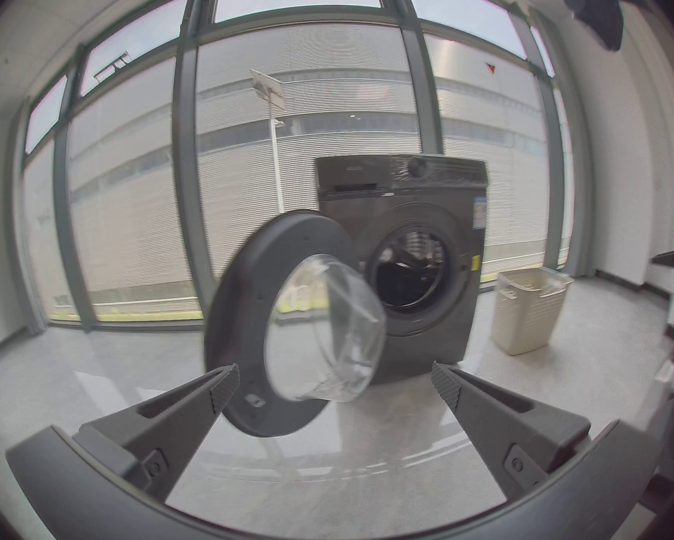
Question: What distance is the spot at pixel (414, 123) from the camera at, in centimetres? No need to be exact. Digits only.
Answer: 108

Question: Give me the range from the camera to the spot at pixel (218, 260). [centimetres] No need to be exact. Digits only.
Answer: 119

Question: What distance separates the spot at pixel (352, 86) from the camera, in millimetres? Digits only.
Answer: 970

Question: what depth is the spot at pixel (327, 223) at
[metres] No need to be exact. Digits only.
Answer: 0.39

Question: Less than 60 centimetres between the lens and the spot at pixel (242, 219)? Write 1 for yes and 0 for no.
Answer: 0

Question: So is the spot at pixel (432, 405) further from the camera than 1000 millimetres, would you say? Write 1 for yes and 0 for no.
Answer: 0

